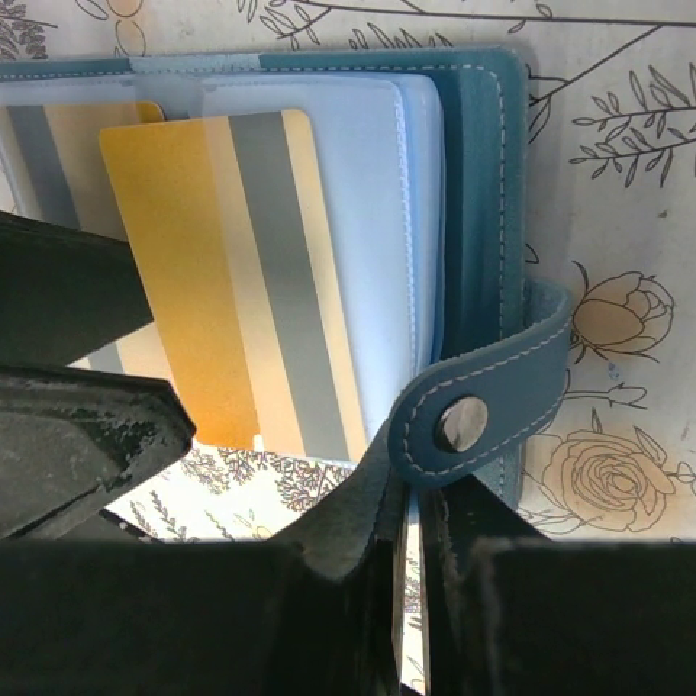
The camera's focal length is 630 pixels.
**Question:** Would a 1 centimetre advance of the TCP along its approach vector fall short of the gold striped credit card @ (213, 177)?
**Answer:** Yes

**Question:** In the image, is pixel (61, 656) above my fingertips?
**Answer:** No

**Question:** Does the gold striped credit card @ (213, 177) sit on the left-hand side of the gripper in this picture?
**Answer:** Yes

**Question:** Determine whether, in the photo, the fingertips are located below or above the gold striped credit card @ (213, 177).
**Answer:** Below

